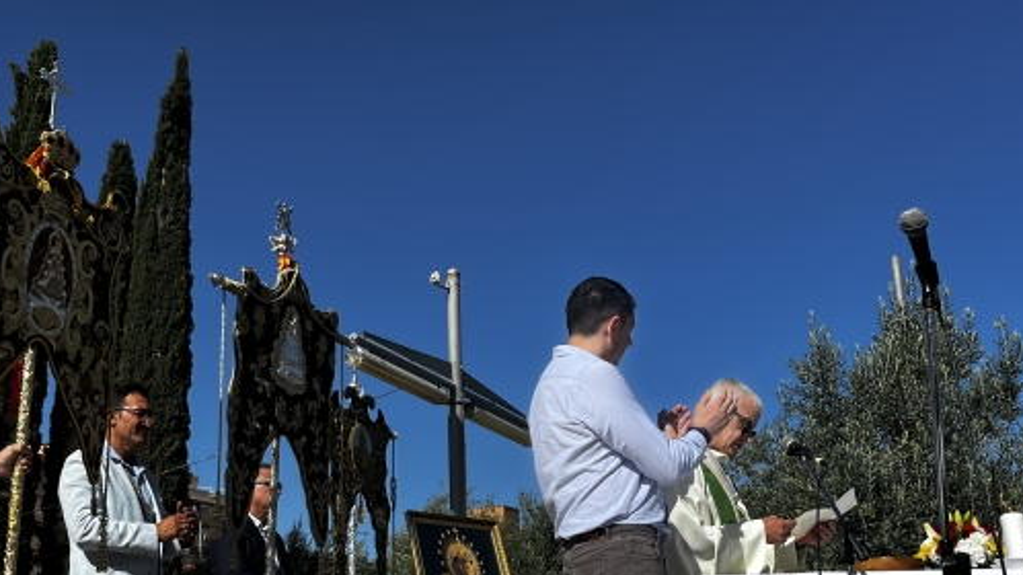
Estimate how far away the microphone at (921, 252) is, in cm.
312.3
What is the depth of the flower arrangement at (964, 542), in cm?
485.5
